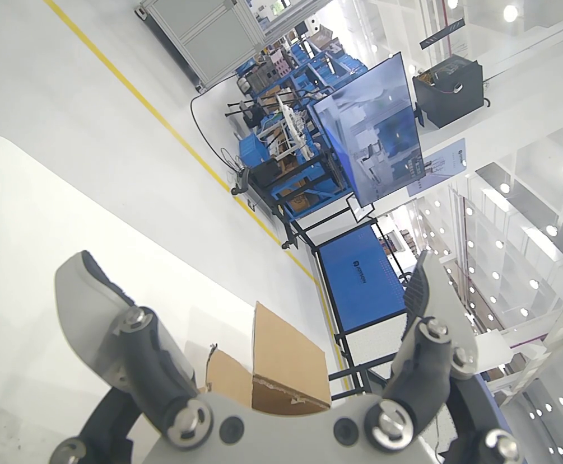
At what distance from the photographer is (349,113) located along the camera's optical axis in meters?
2.424

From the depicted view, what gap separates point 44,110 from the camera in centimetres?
120.6

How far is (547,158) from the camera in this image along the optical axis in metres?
3.732

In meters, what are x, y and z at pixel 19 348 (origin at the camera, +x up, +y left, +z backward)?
(-0.131, 0.297, -0.287)

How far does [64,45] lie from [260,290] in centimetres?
202.3

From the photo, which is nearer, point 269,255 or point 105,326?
point 105,326

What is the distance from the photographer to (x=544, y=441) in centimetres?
439.9

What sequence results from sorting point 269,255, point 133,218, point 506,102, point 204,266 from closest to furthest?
1. point 133,218
2. point 204,266
3. point 269,255
4. point 506,102

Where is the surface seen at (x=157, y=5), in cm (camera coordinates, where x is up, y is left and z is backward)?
(209.2, 115.0, -244.7)

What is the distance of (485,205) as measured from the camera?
463.4 centimetres

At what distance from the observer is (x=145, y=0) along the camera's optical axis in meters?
2.403

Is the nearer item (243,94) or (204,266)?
(204,266)

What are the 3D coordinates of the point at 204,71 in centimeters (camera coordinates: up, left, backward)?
(173.0, 83.5, -292.6)

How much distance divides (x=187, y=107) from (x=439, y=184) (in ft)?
11.360

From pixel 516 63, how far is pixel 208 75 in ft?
12.905

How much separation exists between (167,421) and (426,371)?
0.216ft

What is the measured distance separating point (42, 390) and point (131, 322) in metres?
0.348

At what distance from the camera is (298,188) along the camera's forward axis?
3.377m

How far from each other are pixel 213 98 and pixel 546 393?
8060 millimetres

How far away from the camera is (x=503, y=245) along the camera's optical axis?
4712mm

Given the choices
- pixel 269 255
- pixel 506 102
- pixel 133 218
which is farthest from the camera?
pixel 506 102

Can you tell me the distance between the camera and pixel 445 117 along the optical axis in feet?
10.928

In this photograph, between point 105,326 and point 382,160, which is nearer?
point 105,326
